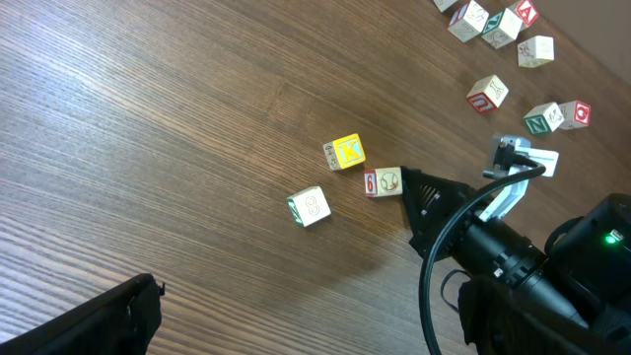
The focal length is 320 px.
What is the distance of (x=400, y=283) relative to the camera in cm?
36.9

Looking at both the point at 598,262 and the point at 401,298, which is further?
the point at 401,298

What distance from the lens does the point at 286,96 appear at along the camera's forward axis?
336 millimetres

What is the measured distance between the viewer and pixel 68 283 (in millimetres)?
271

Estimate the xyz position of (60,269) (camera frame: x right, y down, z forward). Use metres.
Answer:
(-0.218, 0.078, 0.270)

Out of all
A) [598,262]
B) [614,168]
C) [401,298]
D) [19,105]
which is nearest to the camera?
[598,262]

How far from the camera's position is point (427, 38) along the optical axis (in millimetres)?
392

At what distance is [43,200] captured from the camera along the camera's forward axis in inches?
10.55

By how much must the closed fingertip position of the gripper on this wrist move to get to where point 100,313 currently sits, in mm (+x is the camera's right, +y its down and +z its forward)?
(-47, -4, -24)

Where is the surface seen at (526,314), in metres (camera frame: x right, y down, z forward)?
(0.047, 0.030, 0.071)

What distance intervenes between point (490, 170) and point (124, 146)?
32.5cm

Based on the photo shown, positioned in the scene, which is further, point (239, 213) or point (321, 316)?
point (321, 316)

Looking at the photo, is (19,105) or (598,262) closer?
(598,262)

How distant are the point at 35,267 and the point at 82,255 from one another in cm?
3.4

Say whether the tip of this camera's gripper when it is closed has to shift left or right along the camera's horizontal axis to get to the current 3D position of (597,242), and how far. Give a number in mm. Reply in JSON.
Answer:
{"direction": "right", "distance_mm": 184}

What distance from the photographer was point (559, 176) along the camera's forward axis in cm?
45.4

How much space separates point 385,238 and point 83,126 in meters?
0.32

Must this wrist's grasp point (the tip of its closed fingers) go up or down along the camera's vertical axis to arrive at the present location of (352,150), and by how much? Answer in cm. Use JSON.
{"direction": "up", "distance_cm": 6.2}

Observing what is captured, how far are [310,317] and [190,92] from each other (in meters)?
0.26

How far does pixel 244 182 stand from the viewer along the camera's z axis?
0.32 metres

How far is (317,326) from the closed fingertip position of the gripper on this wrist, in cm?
27.1

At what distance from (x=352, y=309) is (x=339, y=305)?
1.6 centimetres

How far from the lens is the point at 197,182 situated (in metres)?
0.31

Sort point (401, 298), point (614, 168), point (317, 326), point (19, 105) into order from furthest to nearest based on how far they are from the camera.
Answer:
1. point (614, 168)
2. point (401, 298)
3. point (317, 326)
4. point (19, 105)

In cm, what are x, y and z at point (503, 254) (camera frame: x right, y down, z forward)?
(15.2, 6.2, 25.8)

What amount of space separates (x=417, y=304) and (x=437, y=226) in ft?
0.44

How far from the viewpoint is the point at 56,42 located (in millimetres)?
275
